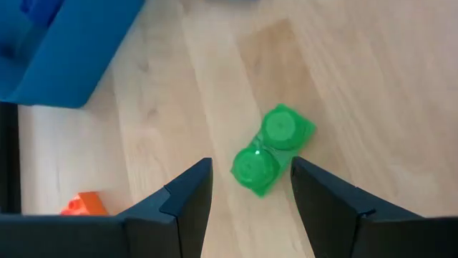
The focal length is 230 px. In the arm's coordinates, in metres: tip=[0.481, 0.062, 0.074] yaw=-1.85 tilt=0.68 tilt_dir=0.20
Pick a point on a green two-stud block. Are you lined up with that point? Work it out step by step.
Green two-stud block: at (272, 146)
Where the gripper would land, going straight down: (273, 176)
Offset right in the picture ≈ 0.000 m
Offset up in the picture ≈ 0.021 m
Picture right, in the arm's axes = (cos(yaw), sin(yaw)) = (cos(-1.85), sin(-1.85)) = (-0.276, -0.961)
Picture up, in the arm's axes = (-sin(yaw), cos(yaw)) = (0.961, -0.276)
Move = offset right × picture right + offset up × picture up = 0.000 × (-0.276, -0.961) + 0.021 × (0.961, -0.276) = (0.020, -0.006) m
New position = tip + move = (0.481, 0.062) + (0.020, -0.006) = (0.501, 0.056) m
Length of the move = √(0.020² + (-0.006)²) = 0.021 m
Lined up (within 0.02 m)? 0.021 ≥ 0.02, so no
